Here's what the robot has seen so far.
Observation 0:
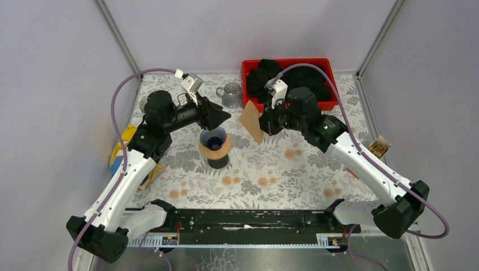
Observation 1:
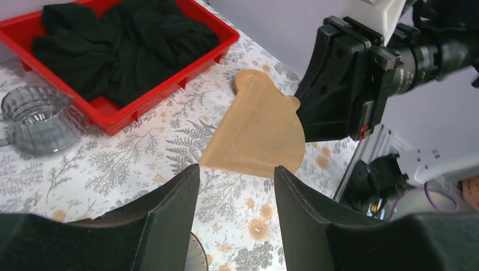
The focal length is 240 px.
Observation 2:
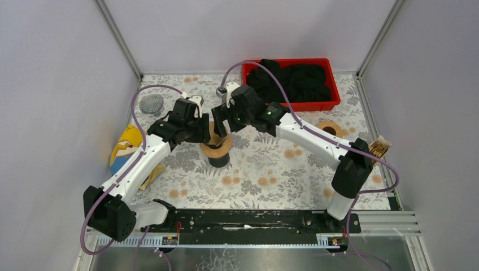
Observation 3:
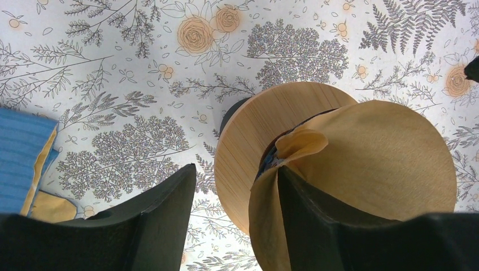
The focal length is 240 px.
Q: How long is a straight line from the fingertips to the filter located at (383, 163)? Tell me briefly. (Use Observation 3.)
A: 8.2 centimetres.
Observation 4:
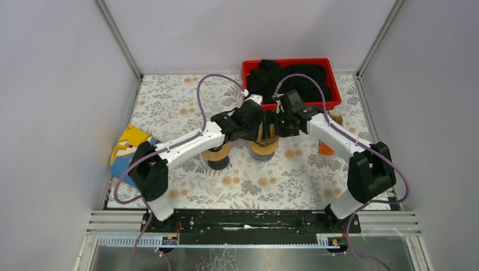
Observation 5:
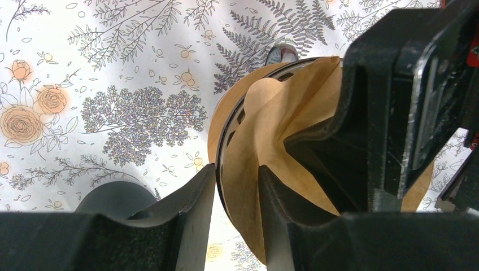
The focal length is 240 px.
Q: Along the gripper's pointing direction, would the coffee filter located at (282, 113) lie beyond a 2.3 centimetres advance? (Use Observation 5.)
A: no
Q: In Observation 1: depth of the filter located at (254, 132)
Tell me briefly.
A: Estimated at 22.9 centimetres.
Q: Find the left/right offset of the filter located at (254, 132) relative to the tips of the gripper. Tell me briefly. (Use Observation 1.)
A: Should be 1.5 centimetres right.
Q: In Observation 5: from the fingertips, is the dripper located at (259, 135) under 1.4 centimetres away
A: no
